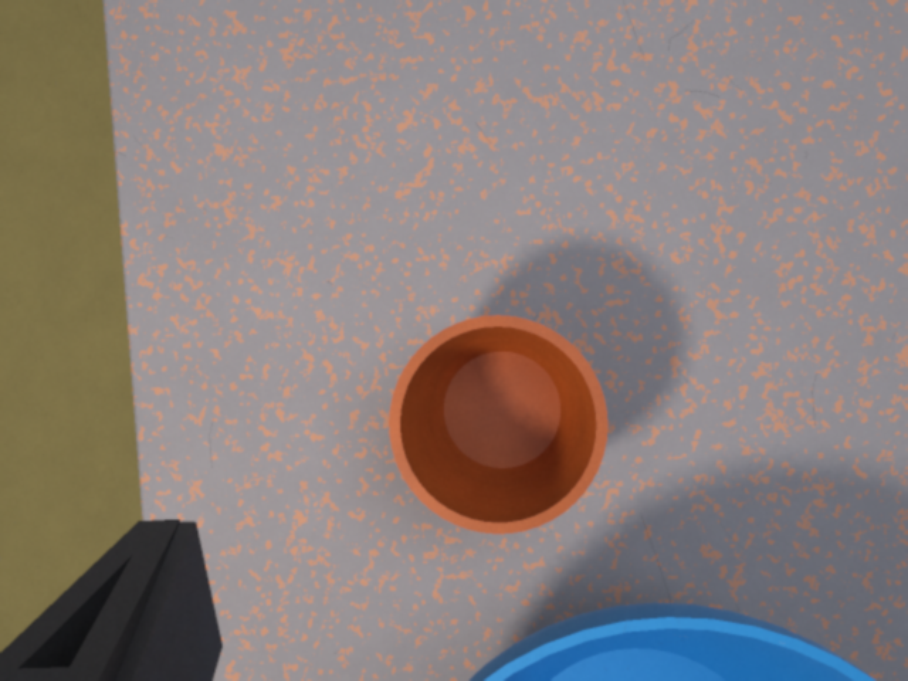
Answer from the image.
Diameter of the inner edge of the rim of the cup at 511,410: 0.079 meters
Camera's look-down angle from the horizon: 86°
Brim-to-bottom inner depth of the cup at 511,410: 0.079 meters
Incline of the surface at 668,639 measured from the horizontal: 56°
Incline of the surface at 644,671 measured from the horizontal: 0°
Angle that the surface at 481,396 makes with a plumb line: 90°
